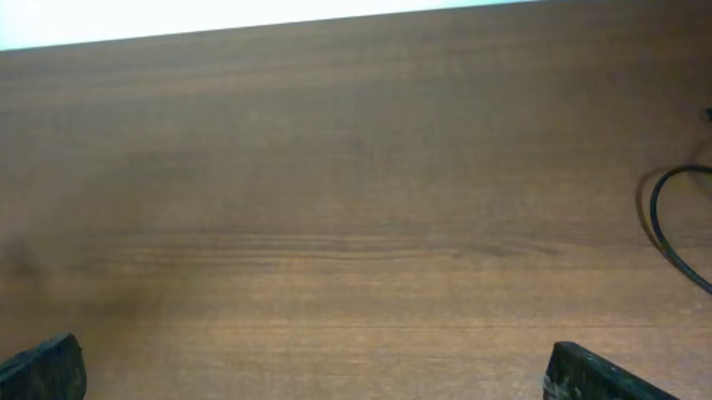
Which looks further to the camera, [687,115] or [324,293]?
[687,115]

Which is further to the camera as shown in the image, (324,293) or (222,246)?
(222,246)

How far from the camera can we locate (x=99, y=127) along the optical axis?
635 mm

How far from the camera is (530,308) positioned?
0.460 meters

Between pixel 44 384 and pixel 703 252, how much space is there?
0.561m

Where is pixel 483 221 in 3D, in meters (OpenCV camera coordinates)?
(0.133, 0.022, 0.516)

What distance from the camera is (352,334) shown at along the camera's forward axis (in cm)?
45.3

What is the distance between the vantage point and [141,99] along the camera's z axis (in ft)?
2.175

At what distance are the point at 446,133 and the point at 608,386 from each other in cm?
52.7

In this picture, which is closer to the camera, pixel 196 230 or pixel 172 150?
pixel 196 230

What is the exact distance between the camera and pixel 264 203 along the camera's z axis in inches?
21.44

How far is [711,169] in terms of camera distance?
1.754 ft

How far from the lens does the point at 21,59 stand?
0.738m

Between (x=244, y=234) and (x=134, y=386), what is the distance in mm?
184

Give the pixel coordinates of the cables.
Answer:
(695, 277)

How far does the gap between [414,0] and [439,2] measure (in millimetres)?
38

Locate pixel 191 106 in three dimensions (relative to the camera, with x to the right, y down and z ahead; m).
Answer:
(-0.228, -0.130, 0.645)

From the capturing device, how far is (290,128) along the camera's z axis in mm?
610
